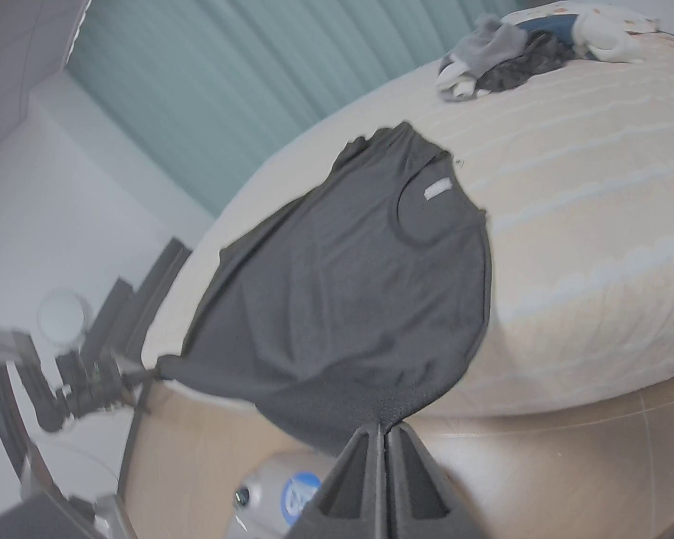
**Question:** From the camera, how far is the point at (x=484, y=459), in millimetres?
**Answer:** 337

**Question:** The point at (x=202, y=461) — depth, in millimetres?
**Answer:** 888

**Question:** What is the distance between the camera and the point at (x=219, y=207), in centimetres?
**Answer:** 269

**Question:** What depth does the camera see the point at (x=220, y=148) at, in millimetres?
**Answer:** 2094

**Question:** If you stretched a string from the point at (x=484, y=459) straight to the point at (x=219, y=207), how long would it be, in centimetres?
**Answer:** 306

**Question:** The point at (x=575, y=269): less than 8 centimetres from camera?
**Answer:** No.

